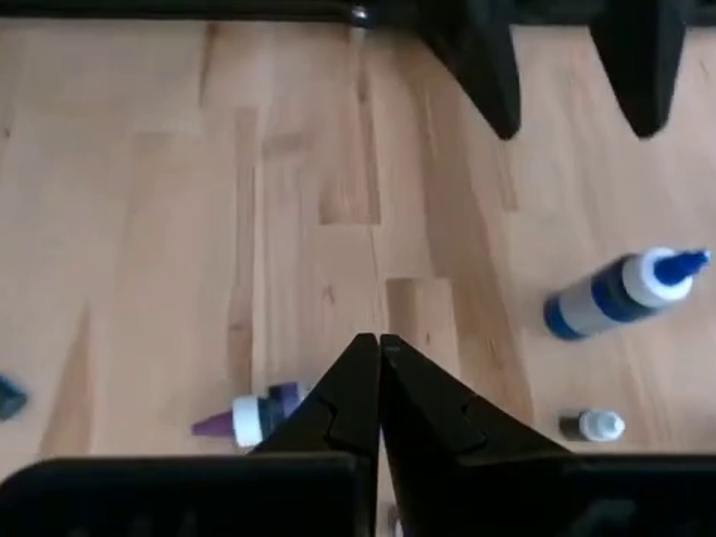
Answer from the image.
farther from lens, point (145,32) or point (187,472) ... Point (145,32)
camera-to-point (112,251) distance ... 0.319 meters
farther of point (45,270) and point (439,415) ... Point (45,270)
distance camera to point (324,84) ... 0.380 meters
point (506,349) depth value ... 0.322 meters
distance from point (112,251) to point (187,472) ... 0.323 meters
